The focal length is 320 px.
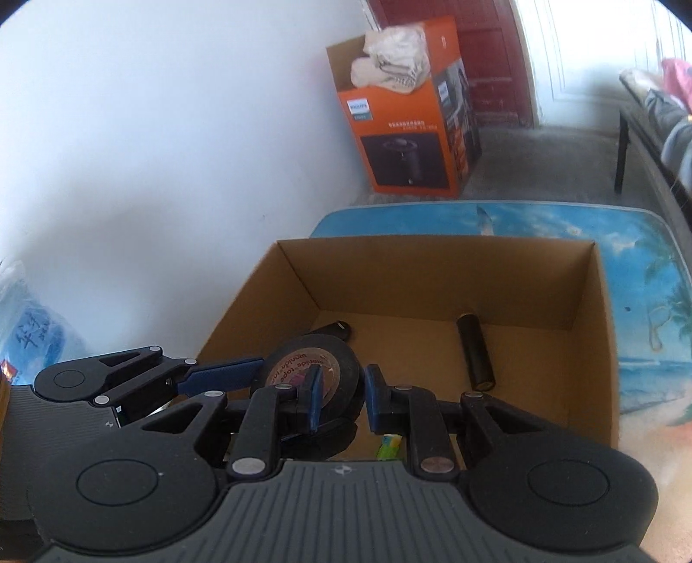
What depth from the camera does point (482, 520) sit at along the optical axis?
41 mm

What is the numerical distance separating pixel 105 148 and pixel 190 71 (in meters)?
0.35

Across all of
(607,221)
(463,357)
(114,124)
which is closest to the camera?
(463,357)

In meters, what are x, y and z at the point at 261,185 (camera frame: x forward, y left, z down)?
(1.011, 0.276, -0.368)

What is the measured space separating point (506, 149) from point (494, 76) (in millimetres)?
455

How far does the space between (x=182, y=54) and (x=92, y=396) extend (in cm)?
97.8

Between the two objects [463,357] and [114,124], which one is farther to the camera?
[114,124]

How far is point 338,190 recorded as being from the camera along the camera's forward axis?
1348 millimetres

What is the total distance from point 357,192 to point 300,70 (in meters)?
0.62

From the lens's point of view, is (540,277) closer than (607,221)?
Yes

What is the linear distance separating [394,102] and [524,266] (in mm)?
1049

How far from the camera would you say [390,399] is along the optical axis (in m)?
0.10

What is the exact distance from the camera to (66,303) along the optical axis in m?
0.55

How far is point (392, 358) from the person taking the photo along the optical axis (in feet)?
1.04

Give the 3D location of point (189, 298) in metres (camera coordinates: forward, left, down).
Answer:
(0.856, 0.448, 0.009)

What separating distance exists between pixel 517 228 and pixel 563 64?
157.9 cm

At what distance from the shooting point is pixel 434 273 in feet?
0.91

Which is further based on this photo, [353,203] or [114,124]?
[353,203]

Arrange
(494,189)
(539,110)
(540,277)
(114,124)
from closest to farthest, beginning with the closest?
(540,277)
(114,124)
(494,189)
(539,110)

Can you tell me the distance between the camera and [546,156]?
1.21 m

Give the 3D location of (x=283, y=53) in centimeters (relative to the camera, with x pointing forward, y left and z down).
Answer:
(94.7, 23.1, -90.5)

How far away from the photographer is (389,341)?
0.33 m

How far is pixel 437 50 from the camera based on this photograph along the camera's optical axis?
87.1cm
